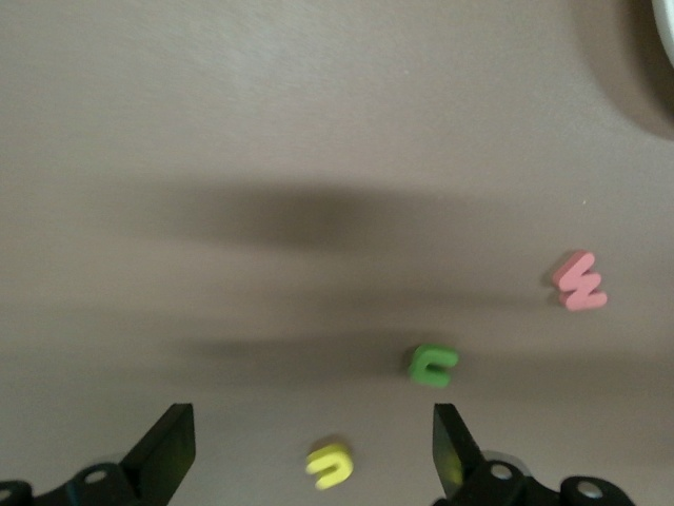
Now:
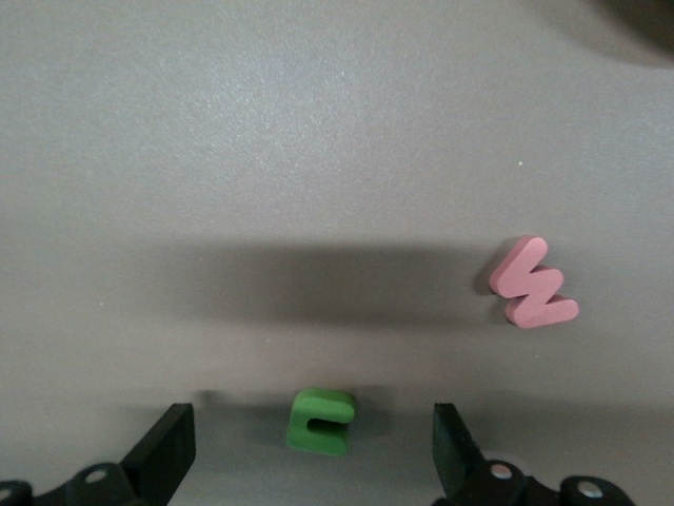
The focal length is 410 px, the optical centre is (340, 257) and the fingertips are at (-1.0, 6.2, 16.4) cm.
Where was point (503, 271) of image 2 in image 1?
[564, 273]
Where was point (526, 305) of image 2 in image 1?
[574, 296]
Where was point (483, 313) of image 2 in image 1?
[544, 299]
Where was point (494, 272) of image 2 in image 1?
[556, 272]
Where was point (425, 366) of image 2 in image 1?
[503, 331]
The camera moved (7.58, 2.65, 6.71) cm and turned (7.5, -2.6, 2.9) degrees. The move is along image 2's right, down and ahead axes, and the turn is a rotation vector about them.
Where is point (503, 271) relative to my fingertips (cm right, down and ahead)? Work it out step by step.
Same point in image 1: (564, 273)
Lens distortion: small
With the camera's turn undone = (564, 273) rotated by (-7.5, 2.6, -2.9) degrees = (594, 316)
Parallax in x = 594 − 503 = 91 px
Pixels from centre = 594 − 340 = 254 px
Depth = (focal length × move right − pixels from centre × move ahead) ÷ parallax = (410 × 7.58 − 254 × 6.71) ÷ 91 = (3107.8 − 1704.34) ÷ 91 = 1403.46 ÷ 91 = 15.4 cm
Right of the camera = (x − centre x) × depth ÷ focal length = (503 − 340) × 15.4 ÷ 410 = 6.1 cm
Down from the camera = (y − centre y) × depth ÷ focal length = (271 − 257) × 15.4 ÷ 410 = 0.5 cm
Offset = (right, down, depth) − fingertips = (6.1, 0.5, 15.4) − (-1.0, 6.2, 16.4) = (7.1, -5.7, -1.0) cm
Would the fingertips close on that exact spot? no
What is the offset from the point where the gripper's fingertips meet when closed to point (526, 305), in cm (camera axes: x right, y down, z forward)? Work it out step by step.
Same point in image 1: (574, 296)
Lens distortion: small
With the camera's turn undone = (574, 296) rotated by (-7.5, 2.6, -2.9) degrees = (608, 340)
Parallax in x = 608 − 526 = 82 px
Pixels from centre = 608 − 340 = 268 px
Depth = (focal length × move right − pixels from centre × move ahead) ÷ parallax = (410 × 7.58 − 268 × 6.71) ÷ 82 = (3107.8 − 1798.28) ÷ 82 = 1309.52 ÷ 82 = 16.0 cm
Right of the camera = (x − centre x) × depth ÷ focal length = (526 − 340) × 16.0 ÷ 410 = 7.3 cm
Down from the camera = (y − centre y) × depth ÷ focal length = (305 − 257) × 16.0 ÷ 410 = 1.9 cm
Offset = (right, down, depth) − fingertips = (7.3, 1.9, 16.0) − (-1.0, 6.2, 16.4) = (8.3, -4.3, -0.4) cm
Would the fingertips close on that exact spot? no
